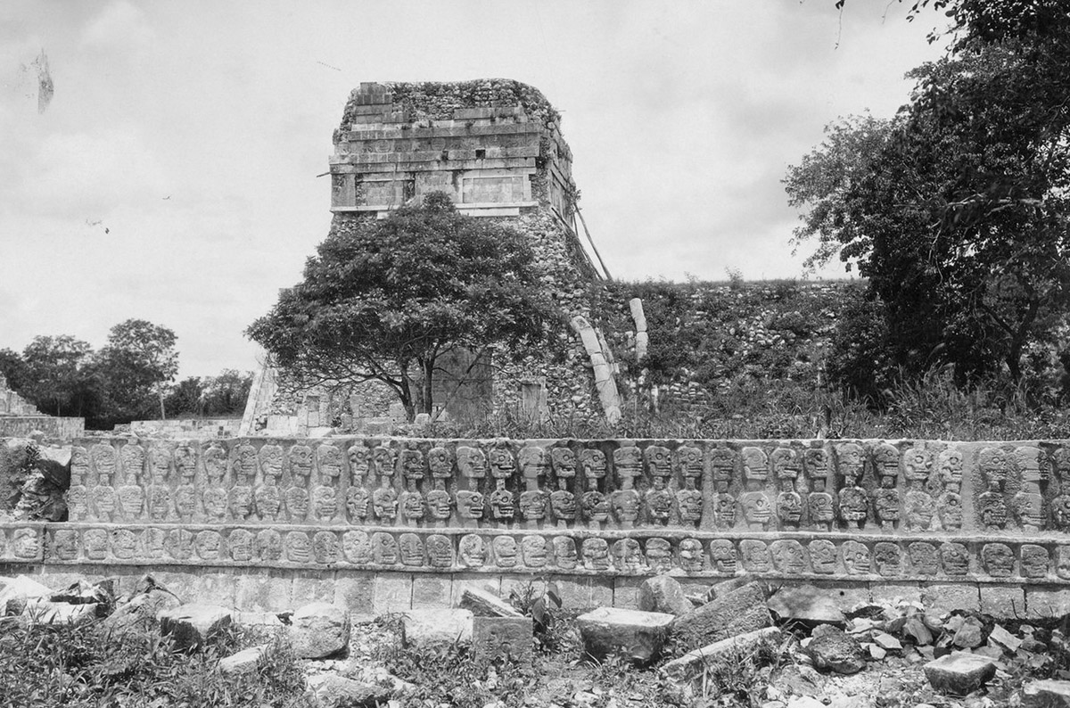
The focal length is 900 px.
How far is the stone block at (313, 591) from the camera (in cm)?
695.3
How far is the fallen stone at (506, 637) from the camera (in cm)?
524.6
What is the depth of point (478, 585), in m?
6.76
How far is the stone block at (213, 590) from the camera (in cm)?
714.1
